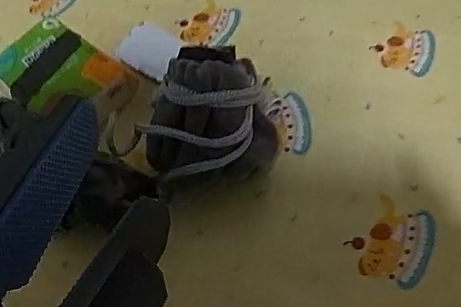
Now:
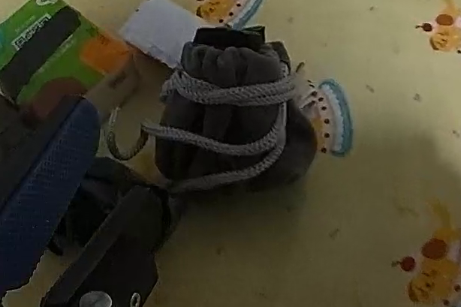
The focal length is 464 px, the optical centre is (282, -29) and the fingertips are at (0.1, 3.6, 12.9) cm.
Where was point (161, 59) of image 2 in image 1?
[150, 74]
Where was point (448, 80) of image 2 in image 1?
[396, 92]
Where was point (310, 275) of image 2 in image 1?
[275, 251]
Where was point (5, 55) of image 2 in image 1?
[16, 71]
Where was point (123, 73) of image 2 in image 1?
[119, 86]
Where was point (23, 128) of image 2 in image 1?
[34, 126]
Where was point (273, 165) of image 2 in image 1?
[243, 155]
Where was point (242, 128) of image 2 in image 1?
[217, 126]
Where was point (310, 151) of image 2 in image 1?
[274, 148]
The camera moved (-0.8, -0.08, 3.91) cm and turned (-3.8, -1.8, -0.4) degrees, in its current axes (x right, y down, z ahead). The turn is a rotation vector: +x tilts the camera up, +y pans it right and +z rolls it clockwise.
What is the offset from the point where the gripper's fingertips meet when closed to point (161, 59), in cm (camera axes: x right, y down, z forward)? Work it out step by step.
Match in image 1: (150, 74)
Lens distortion: too large to triangulate
Estimated depth ≈ 19.1 cm
Right of the camera ≈ -5.1 cm
Down from the camera ≈ 3.8 cm
Offset = (right, down, depth) - fingertips = (-5.1, 3.8, 19.1) - (0.1, 3.6, 12.9) = (-5.2, 0.2, 6.2) cm
Between the fingers? no
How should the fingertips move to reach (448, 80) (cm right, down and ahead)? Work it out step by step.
Match in image 1: (396, 92)
Lens distortion: too large to triangulate
Estimated depth ≈ 19.7 cm
Right of the camera ≈ 7.6 cm
Down from the camera ≈ 5.0 cm
Offset = (right, down, depth) - fingertips = (7.6, 5.0, 19.7) - (0.1, 3.6, 12.9) = (7.5, 1.4, 6.8) cm
Between the fingers? no
